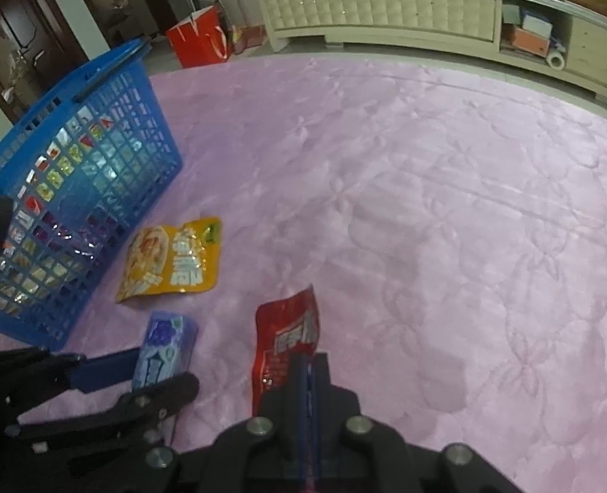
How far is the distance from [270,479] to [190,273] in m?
0.17

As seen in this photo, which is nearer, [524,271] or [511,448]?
[511,448]

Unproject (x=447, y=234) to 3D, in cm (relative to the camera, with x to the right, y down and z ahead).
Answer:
(8.8, -0.9, 18.6)

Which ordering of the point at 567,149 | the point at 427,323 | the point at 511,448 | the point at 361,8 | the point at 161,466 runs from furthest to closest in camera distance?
the point at 361,8 → the point at 567,149 → the point at 427,323 → the point at 511,448 → the point at 161,466

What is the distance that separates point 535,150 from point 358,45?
1469 mm

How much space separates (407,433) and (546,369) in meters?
0.08

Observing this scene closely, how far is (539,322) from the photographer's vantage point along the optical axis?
0.459 ft

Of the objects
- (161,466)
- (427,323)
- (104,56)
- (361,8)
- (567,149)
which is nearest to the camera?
(161,466)

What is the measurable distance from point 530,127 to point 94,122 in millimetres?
355

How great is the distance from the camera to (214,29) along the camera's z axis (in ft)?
4.68

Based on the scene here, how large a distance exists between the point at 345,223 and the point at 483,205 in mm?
95

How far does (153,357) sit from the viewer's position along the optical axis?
0.525 ft

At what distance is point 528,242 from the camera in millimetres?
169

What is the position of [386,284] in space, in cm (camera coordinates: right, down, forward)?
(4.6, 2.1, 17.6)

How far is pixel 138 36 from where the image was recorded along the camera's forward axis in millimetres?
3079

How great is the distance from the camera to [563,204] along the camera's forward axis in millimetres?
177

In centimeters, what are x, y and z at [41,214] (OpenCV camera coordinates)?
(-17.7, -2.7, 16.6)

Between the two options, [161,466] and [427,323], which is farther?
[427,323]

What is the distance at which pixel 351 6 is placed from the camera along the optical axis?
3.794 feet

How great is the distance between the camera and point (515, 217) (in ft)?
0.59

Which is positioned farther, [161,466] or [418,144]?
[418,144]

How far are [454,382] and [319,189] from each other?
0.509ft

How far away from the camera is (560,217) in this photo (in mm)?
172
